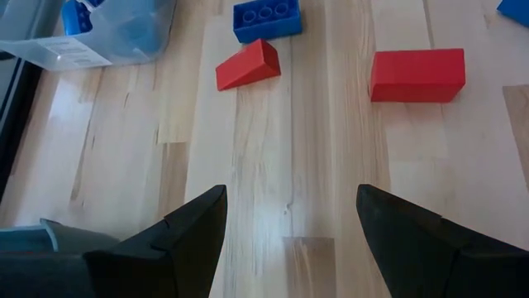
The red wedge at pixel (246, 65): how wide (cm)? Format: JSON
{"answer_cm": 3.3}
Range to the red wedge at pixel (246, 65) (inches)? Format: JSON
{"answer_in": 9.8}
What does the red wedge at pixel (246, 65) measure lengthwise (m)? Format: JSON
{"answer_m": 0.064}
